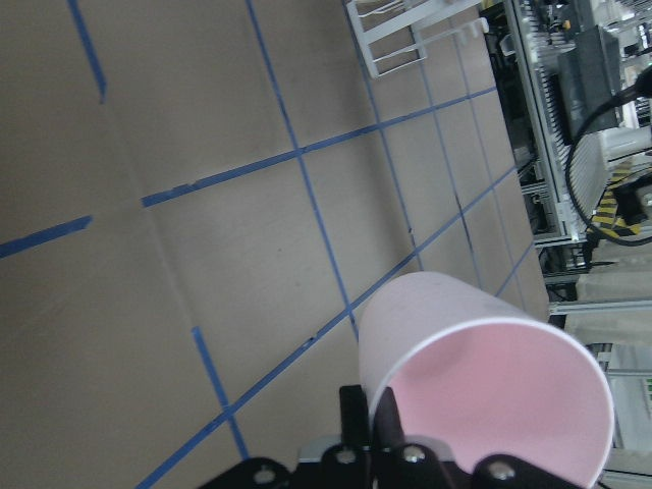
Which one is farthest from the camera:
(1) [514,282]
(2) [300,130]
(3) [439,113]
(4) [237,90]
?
(1) [514,282]

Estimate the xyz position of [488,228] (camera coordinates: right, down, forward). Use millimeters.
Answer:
(428, -48, 1268)

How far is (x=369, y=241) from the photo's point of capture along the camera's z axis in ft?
2.621

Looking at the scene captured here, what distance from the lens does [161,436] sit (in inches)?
18.01

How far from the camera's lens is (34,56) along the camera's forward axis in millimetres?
413

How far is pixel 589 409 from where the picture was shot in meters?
0.152

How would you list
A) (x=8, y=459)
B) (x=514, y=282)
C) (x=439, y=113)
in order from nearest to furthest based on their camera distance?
(x=8, y=459)
(x=439, y=113)
(x=514, y=282)

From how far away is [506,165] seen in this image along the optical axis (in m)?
1.452

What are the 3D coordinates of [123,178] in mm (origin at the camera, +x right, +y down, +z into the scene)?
(-201, -67, 464)

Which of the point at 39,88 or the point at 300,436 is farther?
the point at 300,436

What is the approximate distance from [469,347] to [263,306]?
0.403m

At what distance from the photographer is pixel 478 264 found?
3.849 ft

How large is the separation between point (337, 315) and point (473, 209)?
2.091ft

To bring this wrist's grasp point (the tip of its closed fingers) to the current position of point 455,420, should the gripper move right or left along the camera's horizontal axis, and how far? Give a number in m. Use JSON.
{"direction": "right", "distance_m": 0.042}

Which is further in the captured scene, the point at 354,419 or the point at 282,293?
the point at 282,293

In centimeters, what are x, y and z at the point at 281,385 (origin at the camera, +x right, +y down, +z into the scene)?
(-5.9, 17.4, 59.2)

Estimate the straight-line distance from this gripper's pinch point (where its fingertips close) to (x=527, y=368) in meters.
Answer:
0.069

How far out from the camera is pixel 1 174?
381 millimetres

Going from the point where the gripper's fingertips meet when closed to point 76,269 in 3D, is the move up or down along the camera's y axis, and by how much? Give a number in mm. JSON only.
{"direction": "up", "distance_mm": 37}

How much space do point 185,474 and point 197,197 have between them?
29.0cm

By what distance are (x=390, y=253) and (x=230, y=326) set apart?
38.9 cm

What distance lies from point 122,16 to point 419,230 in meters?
0.641

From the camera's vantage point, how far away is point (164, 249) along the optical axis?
0.489 meters

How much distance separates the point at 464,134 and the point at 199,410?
3.201 ft

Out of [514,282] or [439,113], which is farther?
[514,282]

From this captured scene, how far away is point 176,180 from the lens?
1.680ft

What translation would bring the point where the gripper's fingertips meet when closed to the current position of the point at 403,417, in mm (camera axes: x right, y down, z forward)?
(21, 18, 49)
